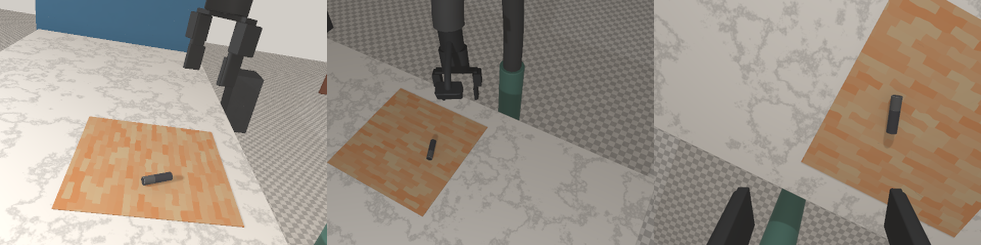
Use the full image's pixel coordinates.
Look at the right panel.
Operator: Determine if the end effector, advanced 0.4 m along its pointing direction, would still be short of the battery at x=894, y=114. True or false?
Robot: False
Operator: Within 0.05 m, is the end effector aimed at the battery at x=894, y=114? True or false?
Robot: False
